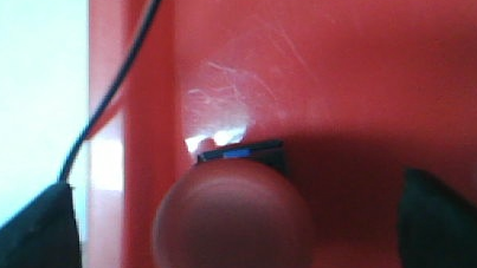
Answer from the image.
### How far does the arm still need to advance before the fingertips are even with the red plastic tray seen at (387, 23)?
10.4 cm.

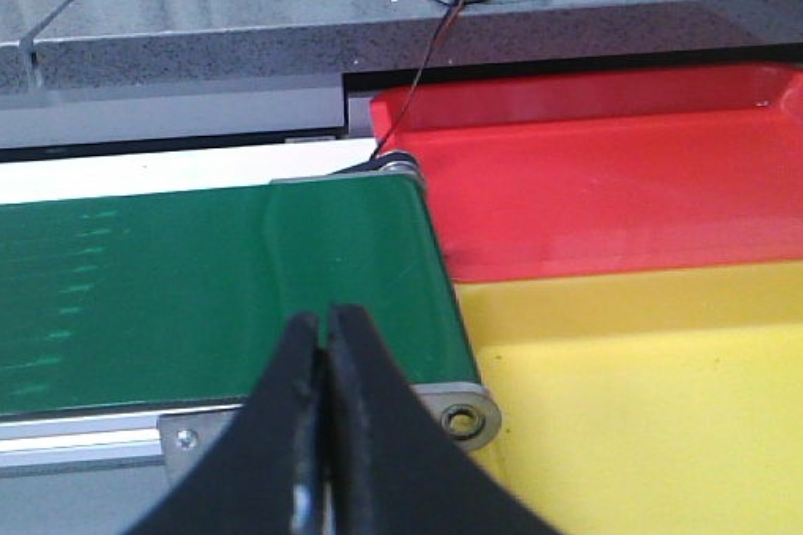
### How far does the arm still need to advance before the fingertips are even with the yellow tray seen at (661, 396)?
18.7 cm.

